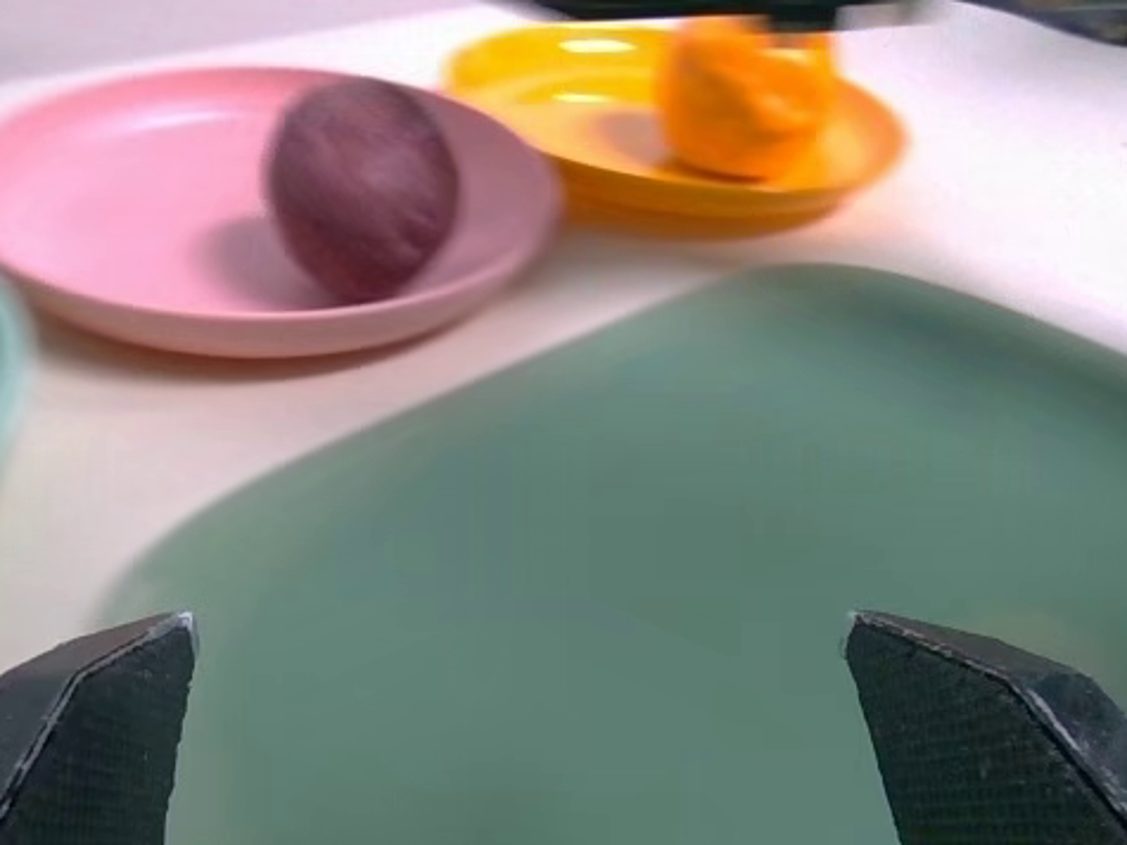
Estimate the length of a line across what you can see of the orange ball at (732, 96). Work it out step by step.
Physical size ≈ 7.0 cm
Edge pixels: (655, 81), (830, 116)
Size in pixels = √((830 − 655)² + (116 − 81)²) = 178 px
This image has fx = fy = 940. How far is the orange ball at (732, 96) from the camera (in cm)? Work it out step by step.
Depth = focal length × physical size / size in pixels = 940 × 7.0 / 178 = 37.0 cm
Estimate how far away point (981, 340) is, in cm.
29.6
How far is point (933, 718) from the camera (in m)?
0.084
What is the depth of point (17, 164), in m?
0.325
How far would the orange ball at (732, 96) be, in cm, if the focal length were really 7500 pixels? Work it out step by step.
Depth = focal length × physical size / size in pixels = 7500 × 7.0 / 178 = 294.9 cm
